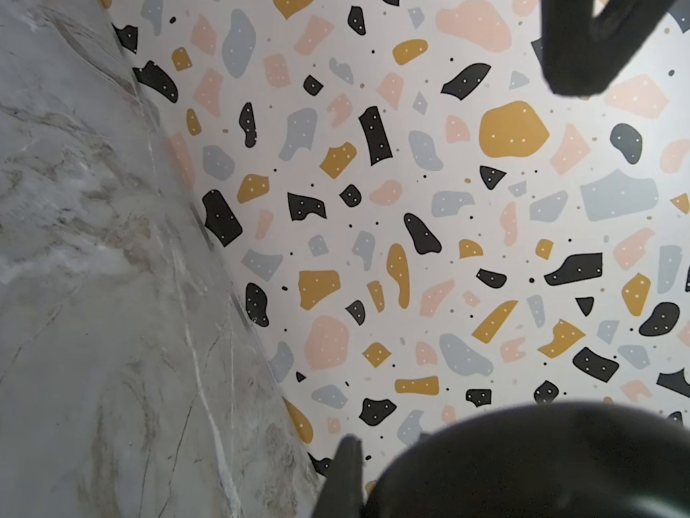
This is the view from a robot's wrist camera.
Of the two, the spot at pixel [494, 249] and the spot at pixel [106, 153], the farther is the spot at pixel [494, 249].
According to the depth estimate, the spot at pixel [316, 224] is 49 cm from the camera.
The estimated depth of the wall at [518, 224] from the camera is 44 cm.
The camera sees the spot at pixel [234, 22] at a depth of 45 cm.
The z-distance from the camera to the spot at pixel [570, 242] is 44 cm.
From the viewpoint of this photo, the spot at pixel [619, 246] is 43 cm away.
